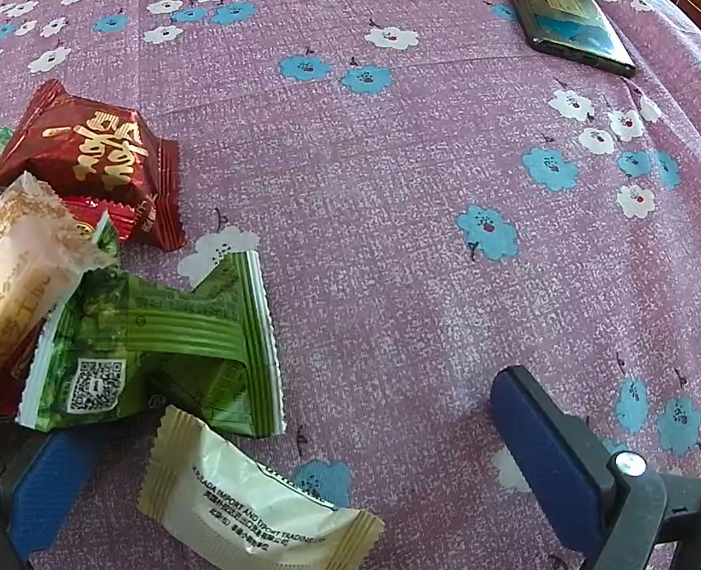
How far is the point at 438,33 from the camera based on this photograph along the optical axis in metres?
0.200

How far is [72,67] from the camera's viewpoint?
17.4 cm

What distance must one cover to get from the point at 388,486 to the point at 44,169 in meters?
0.133

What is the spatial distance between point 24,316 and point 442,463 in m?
0.105

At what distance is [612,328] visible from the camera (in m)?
0.130

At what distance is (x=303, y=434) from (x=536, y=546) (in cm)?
7.3

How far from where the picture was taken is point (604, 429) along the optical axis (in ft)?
0.372

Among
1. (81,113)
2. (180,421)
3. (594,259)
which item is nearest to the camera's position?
(180,421)

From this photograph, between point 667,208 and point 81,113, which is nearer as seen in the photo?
point 81,113

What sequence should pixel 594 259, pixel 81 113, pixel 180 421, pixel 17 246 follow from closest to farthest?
pixel 17 246 → pixel 180 421 → pixel 81 113 → pixel 594 259

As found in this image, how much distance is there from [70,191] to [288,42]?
0.129 metres

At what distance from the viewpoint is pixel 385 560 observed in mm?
96

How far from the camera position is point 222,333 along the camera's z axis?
0.316ft

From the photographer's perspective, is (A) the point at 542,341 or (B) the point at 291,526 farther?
(A) the point at 542,341

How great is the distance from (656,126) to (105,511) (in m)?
0.286

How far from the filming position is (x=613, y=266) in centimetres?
14.1

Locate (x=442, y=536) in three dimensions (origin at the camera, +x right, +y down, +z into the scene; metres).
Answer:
(0.025, 0.066, 0.099)

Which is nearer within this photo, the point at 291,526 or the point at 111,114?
the point at 291,526

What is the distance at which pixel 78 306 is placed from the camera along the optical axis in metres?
0.078

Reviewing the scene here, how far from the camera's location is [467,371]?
0.121 m

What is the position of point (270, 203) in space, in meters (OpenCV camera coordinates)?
(-0.026, -0.027, 0.143)

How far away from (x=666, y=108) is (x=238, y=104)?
234 millimetres

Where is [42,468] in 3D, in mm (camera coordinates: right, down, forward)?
(-59, 38, 65)
